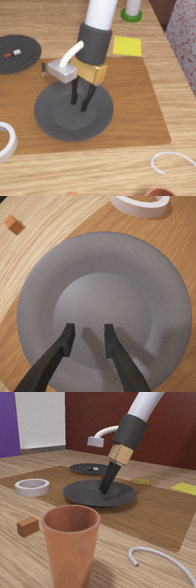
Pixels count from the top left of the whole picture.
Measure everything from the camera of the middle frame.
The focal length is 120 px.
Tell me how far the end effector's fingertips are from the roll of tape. The gap between the jaw tips and the roll of tape is about 6.5 inches.
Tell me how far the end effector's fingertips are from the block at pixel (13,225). The gap between the jaw tips and the block at pixel (13,225) is about 8.3 inches.
